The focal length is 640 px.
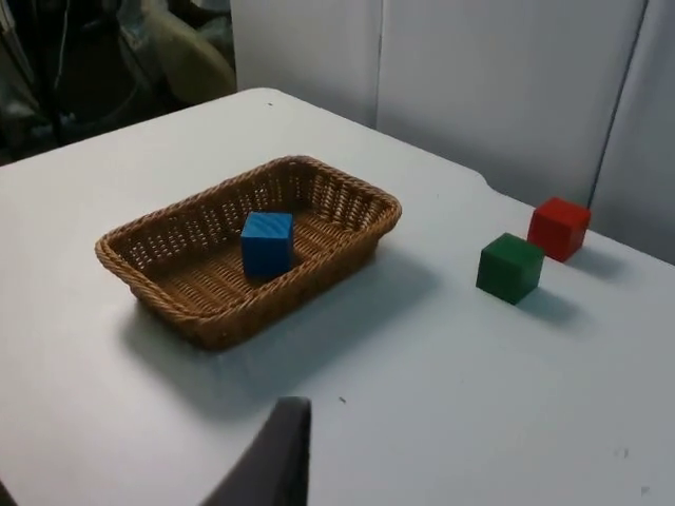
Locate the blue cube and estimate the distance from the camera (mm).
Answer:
(268,244), 673 mm

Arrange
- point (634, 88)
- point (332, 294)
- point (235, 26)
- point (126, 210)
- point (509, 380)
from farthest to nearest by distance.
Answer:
point (235, 26) > point (126, 210) > point (634, 88) > point (332, 294) > point (509, 380)

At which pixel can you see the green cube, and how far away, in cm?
[512,268], 66.6 cm

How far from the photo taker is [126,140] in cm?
100.2

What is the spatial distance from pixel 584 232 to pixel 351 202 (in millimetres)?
277

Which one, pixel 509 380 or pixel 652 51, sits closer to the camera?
pixel 509 380

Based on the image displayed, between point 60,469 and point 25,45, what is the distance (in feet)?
7.727

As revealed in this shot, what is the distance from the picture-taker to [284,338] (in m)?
0.638

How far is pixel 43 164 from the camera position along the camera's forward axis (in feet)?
3.061

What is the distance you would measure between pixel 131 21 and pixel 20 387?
1.868 metres

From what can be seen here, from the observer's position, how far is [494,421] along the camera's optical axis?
558 millimetres

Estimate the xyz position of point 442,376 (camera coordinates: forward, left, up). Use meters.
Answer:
(0.599, -0.098, -0.098)

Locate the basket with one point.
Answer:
(210,331)

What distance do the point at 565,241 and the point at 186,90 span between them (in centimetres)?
174.4

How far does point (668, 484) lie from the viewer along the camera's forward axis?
509 mm

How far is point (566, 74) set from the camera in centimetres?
82.5

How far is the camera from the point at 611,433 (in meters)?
0.549

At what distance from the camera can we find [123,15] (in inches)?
85.13

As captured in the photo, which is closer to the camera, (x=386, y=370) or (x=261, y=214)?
(x=386, y=370)

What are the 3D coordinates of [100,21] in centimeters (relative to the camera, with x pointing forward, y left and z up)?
(278.2, 101.0, 107.3)
